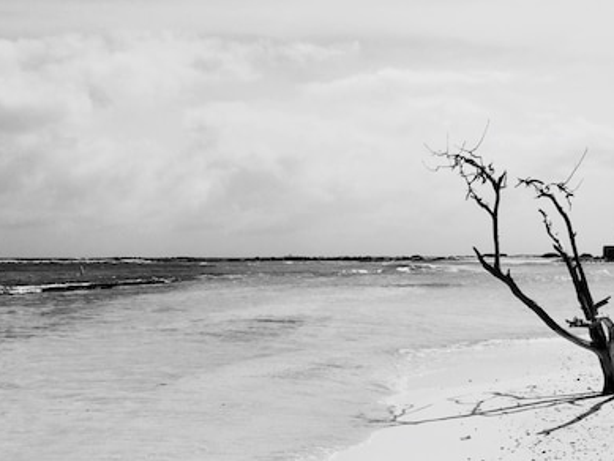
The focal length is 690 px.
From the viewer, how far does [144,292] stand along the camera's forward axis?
49.5 metres

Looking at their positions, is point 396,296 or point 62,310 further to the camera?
point 396,296

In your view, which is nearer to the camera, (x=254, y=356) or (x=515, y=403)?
(x=515, y=403)

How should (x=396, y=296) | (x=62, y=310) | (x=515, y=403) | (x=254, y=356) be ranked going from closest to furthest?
(x=515, y=403) → (x=254, y=356) → (x=62, y=310) → (x=396, y=296)

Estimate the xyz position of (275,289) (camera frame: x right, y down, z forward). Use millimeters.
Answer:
(-2439, 4662, 54017)

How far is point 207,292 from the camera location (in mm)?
50401

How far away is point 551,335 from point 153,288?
40488 mm

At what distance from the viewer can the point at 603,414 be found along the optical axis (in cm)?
900

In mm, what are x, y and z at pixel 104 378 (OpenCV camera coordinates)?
(-4336, 3193, 15061)

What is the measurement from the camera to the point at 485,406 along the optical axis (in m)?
10.8

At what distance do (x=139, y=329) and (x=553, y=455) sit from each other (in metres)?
19.6

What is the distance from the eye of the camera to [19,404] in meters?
12.4

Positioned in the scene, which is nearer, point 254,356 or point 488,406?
point 488,406

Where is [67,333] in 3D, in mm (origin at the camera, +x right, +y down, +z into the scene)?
(-8039, 3506, 23703)

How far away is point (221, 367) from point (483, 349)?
7.21 meters

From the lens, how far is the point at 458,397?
38.9 feet

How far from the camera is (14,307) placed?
120 feet

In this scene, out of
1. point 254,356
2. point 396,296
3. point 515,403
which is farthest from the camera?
point 396,296

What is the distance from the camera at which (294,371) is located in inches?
607

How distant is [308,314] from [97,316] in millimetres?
9222

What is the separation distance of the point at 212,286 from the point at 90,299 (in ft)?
59.7

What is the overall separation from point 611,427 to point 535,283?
194 feet

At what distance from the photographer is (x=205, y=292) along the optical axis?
165ft
